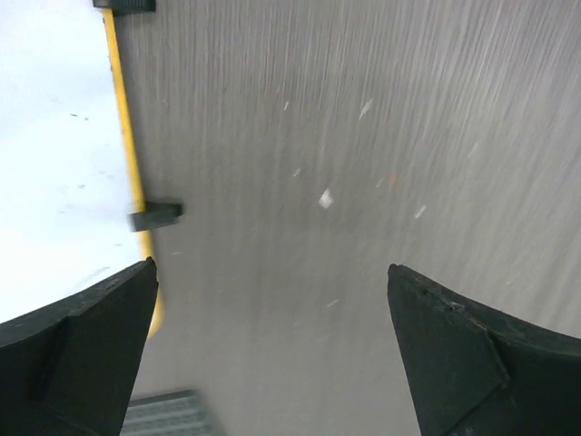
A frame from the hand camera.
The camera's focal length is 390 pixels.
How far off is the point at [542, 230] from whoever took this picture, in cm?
Approximately 25.2 cm
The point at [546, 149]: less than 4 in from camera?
No
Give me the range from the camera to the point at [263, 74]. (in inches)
Approximately 9.9 in
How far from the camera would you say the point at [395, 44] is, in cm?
Approximately 23.0 cm
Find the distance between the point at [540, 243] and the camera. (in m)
Approximately 0.255 m
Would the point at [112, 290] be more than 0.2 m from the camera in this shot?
No
